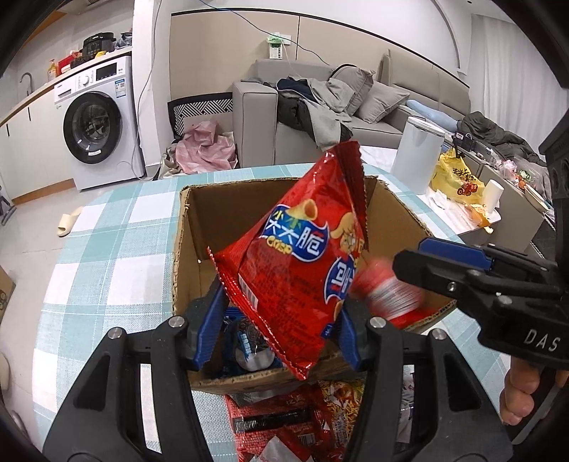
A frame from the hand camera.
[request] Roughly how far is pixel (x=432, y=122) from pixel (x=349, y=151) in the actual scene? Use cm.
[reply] Approximately 222.6 cm.
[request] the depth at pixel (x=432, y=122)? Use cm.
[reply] Depth: 153.4 cm.
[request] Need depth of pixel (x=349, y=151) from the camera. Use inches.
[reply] It's 3.3 in away.
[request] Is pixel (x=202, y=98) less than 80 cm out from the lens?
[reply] no
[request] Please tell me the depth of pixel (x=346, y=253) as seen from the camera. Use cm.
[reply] About 8.3 cm.
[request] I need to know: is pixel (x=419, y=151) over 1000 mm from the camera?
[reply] no
